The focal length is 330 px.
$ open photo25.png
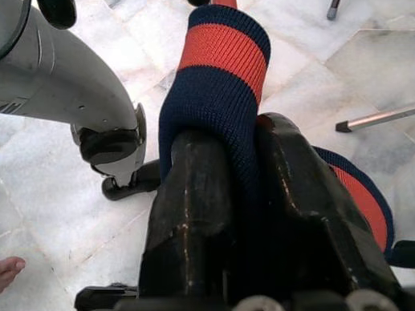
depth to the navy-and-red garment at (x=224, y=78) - 7.5 centimetres
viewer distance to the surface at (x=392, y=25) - 91.9 centimetres
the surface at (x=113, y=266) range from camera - 72.7 centimetres
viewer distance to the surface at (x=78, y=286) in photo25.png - 71.5 centimetres
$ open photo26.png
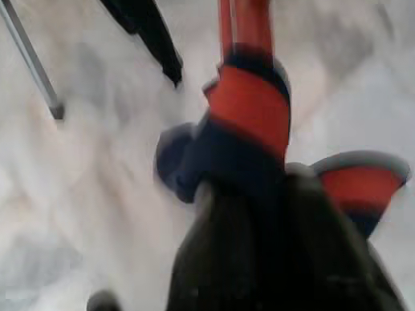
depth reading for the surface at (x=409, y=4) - 66.6 centimetres
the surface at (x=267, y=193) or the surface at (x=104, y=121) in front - the surface at (x=267, y=193)
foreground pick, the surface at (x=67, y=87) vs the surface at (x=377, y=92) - the surface at (x=377, y=92)
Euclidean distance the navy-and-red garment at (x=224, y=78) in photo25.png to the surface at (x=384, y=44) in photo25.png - 100.9 centimetres
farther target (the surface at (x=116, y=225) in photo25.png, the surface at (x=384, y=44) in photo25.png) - the surface at (x=384, y=44) in photo25.png
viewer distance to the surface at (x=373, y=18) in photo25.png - 92.8 centimetres
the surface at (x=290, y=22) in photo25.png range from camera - 93.8 centimetres
